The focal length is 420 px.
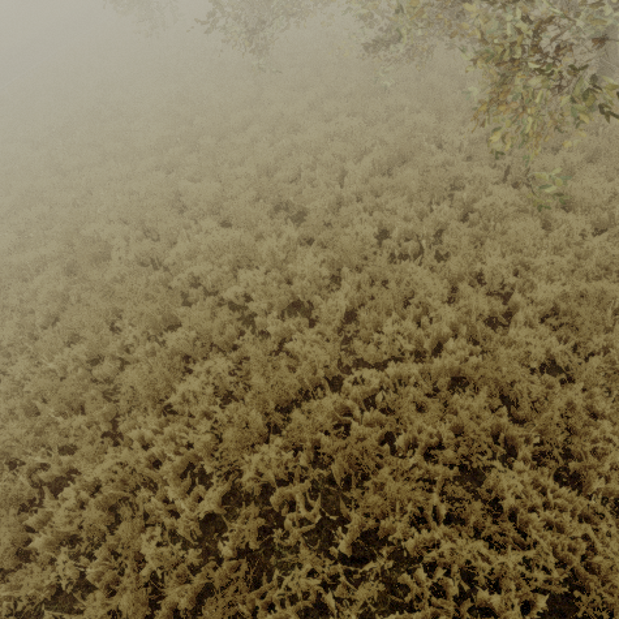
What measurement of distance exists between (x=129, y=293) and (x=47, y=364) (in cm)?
168

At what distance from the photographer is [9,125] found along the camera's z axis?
1548cm

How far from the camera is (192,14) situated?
2115 cm

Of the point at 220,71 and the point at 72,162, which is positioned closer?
the point at 72,162

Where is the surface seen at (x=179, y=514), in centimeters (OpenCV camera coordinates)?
(-161, 247, 529)

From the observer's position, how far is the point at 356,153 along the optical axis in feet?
30.3

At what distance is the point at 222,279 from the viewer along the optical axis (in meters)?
7.05

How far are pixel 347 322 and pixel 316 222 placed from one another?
2.24 meters

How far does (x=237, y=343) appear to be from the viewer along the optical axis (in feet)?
22.3

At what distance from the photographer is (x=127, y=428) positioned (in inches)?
235

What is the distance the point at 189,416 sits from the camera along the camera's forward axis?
6121 mm

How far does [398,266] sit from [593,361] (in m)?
2.83

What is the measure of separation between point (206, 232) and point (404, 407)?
5735 millimetres

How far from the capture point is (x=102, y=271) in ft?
25.3

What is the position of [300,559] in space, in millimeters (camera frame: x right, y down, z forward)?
(-109, 2545, 4553)

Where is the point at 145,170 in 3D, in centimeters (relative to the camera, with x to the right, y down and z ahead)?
(-441, -375, 1068)

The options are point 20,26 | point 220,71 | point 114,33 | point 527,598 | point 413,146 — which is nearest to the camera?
point 527,598

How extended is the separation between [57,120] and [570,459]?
18.3 metres

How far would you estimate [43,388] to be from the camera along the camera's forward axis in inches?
252

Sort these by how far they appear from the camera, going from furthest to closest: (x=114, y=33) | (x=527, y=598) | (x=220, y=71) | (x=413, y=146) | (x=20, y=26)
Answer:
(x=20, y=26) → (x=114, y=33) → (x=220, y=71) → (x=413, y=146) → (x=527, y=598)

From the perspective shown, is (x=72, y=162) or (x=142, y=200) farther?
(x=72, y=162)

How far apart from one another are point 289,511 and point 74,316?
5.02 m

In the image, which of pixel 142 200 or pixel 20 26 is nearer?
pixel 142 200
